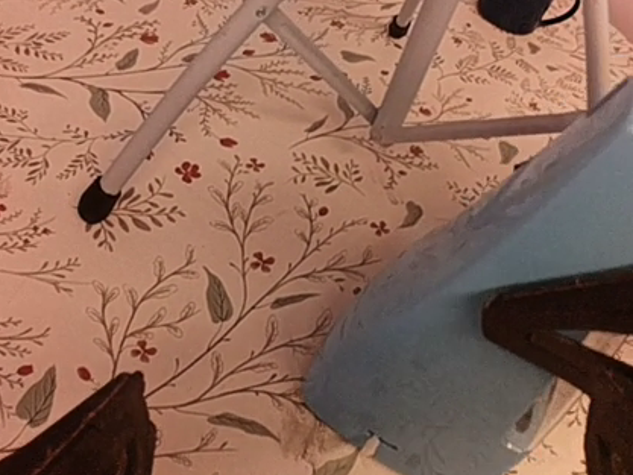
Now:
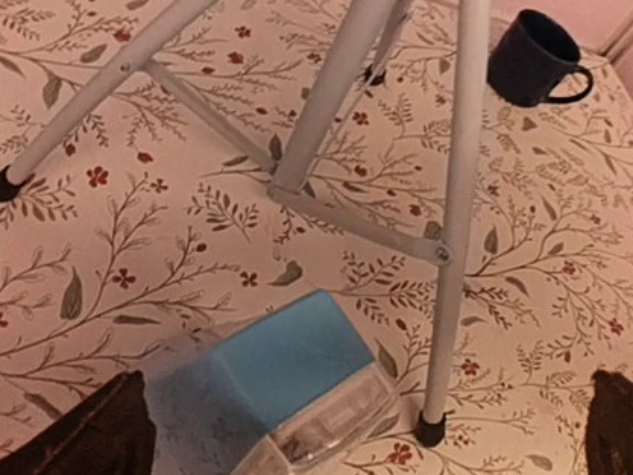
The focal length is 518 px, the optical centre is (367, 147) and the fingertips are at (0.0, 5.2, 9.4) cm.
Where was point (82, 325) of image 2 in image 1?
[240, 322]
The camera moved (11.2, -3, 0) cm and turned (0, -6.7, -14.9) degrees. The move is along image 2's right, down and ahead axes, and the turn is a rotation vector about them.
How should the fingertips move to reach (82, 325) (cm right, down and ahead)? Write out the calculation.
Same point in image 1: (240, 322)
Lens distortion: too large to triangulate
Depth ~ 26.6 cm
Right of the camera ~ -17.0 cm
Down from the camera ~ 10.7 cm
From the fingertips = (right, down, depth) - fingertips = (-17.0, 10.7, 26.6) - (0.0, 5.2, 9.4) = (-17.0, 5.5, 17.2) cm
Between the fingers? no
